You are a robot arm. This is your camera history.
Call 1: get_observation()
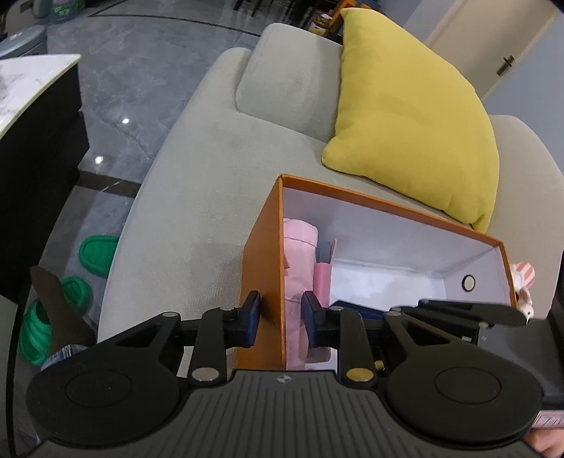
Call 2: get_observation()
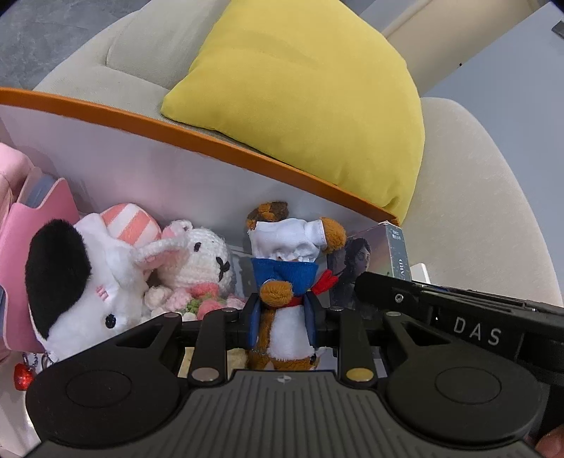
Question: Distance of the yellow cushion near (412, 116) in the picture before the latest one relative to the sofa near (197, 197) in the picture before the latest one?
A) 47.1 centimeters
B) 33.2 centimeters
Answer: B

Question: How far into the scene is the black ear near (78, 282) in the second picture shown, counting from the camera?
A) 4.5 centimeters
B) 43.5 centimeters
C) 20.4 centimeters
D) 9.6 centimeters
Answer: D

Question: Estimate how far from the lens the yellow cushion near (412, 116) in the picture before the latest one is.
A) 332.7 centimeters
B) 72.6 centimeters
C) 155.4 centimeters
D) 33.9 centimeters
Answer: D

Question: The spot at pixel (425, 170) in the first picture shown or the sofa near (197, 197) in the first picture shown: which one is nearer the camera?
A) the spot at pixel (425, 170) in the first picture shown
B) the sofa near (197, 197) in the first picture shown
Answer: B

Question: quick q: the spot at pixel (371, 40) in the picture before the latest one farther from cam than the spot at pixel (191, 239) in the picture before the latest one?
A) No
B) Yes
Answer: B

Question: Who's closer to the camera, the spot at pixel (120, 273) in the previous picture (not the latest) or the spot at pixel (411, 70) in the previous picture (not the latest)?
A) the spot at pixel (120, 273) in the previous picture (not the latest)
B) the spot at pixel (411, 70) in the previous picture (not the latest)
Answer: A

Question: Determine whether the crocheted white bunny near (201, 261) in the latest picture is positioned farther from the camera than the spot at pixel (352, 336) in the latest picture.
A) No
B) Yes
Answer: B

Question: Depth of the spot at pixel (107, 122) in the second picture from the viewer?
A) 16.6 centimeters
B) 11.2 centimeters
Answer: B

